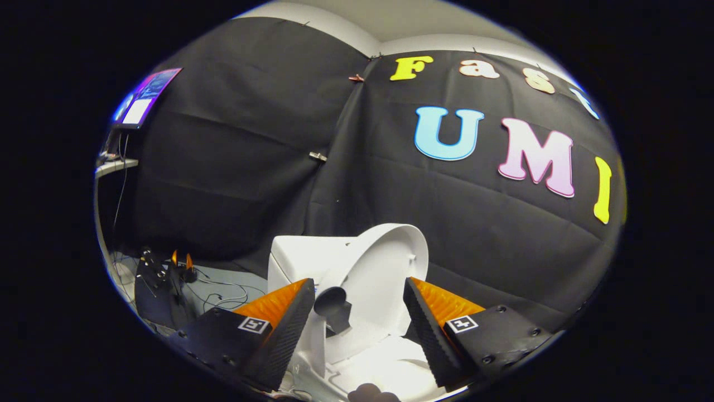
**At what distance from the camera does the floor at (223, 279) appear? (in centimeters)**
81.1 cm.

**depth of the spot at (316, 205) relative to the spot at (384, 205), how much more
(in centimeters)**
18.9 cm.

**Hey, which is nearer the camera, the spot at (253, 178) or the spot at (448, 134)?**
The spot at (448, 134).

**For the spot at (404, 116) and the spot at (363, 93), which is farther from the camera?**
The spot at (363, 93).

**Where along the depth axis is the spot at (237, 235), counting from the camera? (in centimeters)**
91.0 cm.

